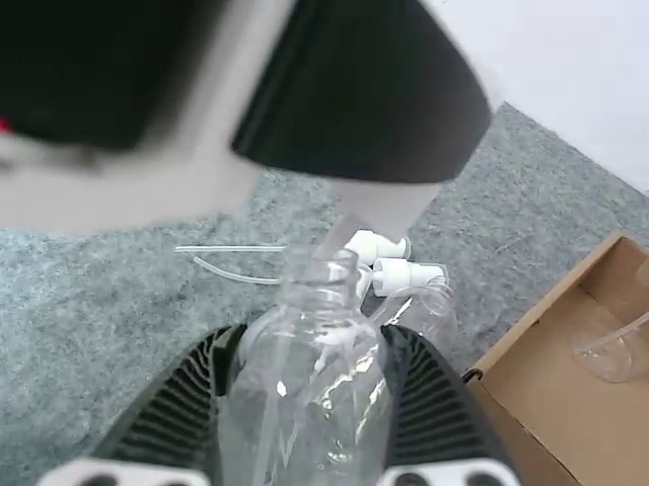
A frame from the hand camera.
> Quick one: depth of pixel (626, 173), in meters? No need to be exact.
From where the picture was taken, pixel (626, 173) is about 0.43 m away.
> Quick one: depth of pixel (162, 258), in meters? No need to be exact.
From where the picture was taken, pixel (162, 258) is about 0.26 m away.
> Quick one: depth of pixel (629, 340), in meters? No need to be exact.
From where the picture was taken, pixel (629, 340) is about 0.29 m away.
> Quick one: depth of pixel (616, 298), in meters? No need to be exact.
From where the picture was taken, pixel (616, 298) is about 0.30 m away.
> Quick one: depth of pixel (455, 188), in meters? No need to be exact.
From where the picture was taken, pixel (455, 188) is about 0.37 m away.
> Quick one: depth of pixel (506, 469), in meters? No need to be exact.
From where the picture was taken, pixel (506, 469) is about 0.08 m away.
